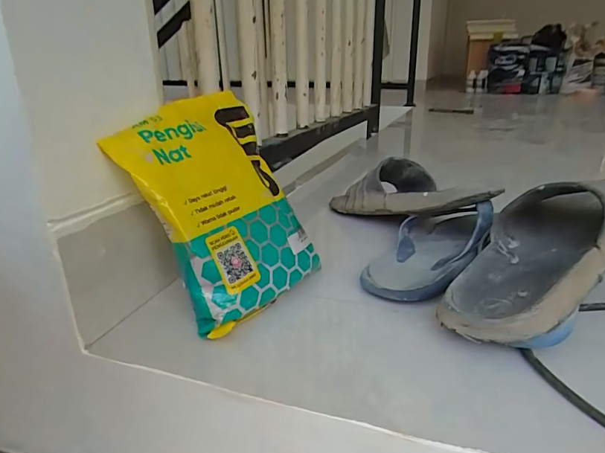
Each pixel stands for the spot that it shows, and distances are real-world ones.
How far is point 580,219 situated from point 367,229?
0.854ft

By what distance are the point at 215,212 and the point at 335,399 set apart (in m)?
0.175

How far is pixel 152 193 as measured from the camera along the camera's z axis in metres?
0.321

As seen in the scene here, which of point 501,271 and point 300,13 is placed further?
point 300,13

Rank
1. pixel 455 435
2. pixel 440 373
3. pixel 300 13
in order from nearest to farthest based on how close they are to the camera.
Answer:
pixel 455 435 < pixel 440 373 < pixel 300 13

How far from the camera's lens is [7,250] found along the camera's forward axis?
0.329m

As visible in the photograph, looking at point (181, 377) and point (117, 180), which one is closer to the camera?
point (181, 377)

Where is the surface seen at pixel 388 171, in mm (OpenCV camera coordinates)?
(125, -79, 601)

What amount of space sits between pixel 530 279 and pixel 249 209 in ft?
0.817

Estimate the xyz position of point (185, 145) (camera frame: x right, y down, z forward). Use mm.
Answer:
(-98, -68, 359)

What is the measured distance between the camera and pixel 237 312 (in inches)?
13.67

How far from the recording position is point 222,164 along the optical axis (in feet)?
1.230

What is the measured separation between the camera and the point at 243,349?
337 mm

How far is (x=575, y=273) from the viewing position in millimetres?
316

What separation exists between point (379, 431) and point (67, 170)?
10.73 inches

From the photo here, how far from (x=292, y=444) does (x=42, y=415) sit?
9.95 inches

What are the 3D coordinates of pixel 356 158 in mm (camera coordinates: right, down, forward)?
(172, -212, 1319)

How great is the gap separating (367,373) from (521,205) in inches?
8.53

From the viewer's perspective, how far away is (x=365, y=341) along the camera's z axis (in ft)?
1.108

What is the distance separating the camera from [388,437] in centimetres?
25.6

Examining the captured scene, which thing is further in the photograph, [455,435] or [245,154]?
[245,154]

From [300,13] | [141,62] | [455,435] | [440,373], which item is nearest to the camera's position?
[455,435]

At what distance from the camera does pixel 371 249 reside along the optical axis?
0.519 meters
